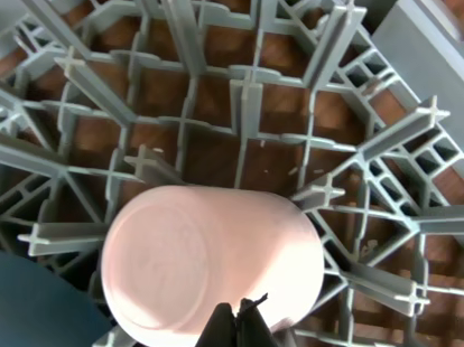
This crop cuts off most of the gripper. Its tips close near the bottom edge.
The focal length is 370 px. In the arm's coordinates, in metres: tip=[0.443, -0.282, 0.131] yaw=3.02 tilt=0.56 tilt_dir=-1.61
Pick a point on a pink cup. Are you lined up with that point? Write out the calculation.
Pink cup: at (210, 245)
Spot straight below the gripper: (238, 283)
Offset right in the picture ≈ -0.007 m
Offset up in the picture ≈ 0.022 m
Picture right, in the arm's axes = (cos(yaw), sin(yaw)) = (cos(3.02), sin(3.02)) = (-0.993, 0.121)
Picture up, in the arm's axes = (-sin(yaw), cos(yaw)) = (-0.121, -0.993)
Move = offset right × picture right + offset up × picture up = -0.007 × (-0.993, 0.121) + 0.022 × (-0.121, -0.993) = (0.004, -0.023) m
Target = tip + move = (0.443, -0.282) + (0.004, -0.023) = (0.447, -0.305) m
Length of the move = √(0.004² + (-0.023)²) = 0.023 m
Lined up (within 0.02 m)? 0.023 ≥ 0.02, so no
